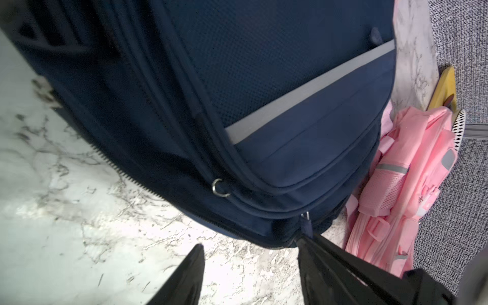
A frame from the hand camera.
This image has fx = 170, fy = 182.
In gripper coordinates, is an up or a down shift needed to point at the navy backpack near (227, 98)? Move the gripper up.
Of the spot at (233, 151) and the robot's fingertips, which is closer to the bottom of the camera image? The robot's fingertips are nearer the bottom of the camera image than the spot at (233, 151).
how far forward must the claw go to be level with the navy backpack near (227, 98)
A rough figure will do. Still 3 cm.
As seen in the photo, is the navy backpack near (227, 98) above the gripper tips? Yes.
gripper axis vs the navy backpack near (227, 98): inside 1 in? no
